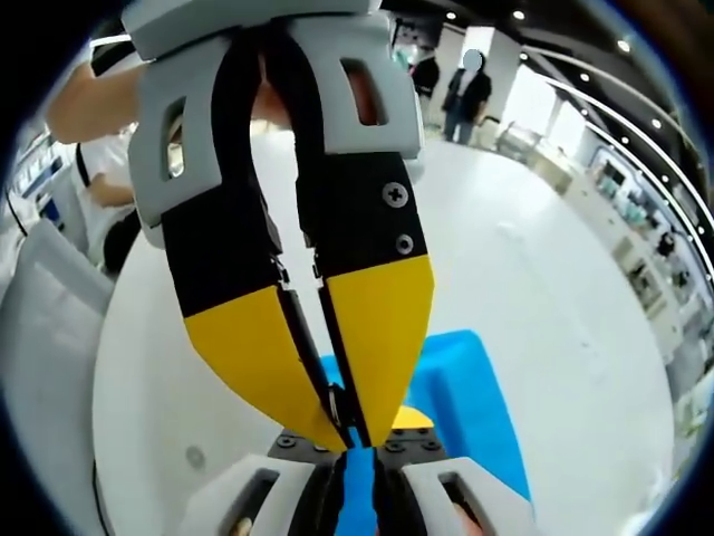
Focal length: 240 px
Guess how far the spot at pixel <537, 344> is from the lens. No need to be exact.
about 0.21 meters
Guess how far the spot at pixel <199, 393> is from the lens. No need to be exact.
about 0.14 meters
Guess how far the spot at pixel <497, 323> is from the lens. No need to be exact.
about 0.22 meters
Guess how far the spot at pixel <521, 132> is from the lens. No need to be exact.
about 1.72 meters
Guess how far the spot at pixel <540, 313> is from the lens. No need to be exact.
about 0.24 meters
